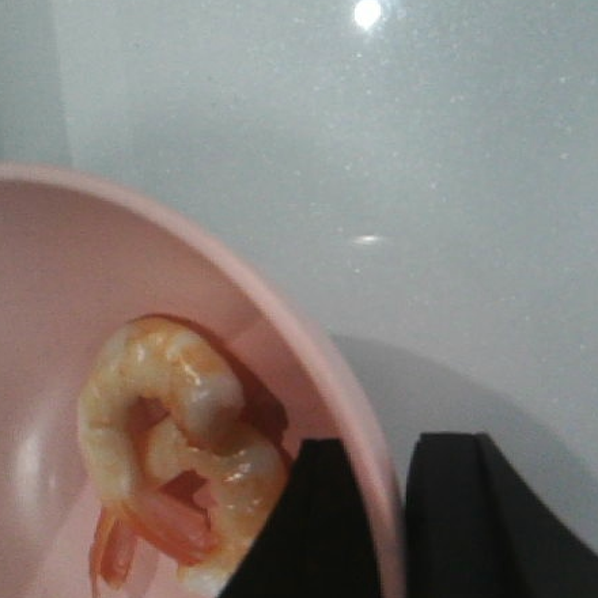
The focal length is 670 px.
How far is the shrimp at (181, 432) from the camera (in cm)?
15.2
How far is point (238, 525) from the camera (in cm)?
14.9
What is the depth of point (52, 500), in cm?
16.0
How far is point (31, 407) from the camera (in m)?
0.156
